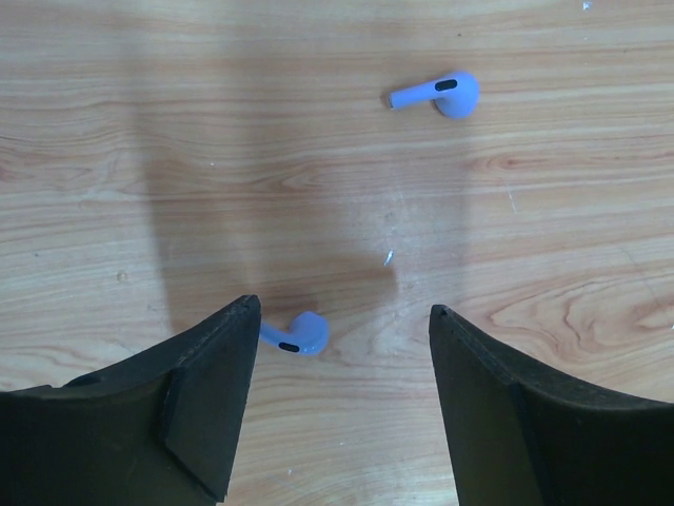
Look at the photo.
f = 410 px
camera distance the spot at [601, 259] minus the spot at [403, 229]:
25 millimetres
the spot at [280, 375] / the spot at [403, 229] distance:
78 millimetres
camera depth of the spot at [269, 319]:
162 millimetres
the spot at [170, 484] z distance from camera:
78 millimetres
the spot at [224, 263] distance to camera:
153 millimetres
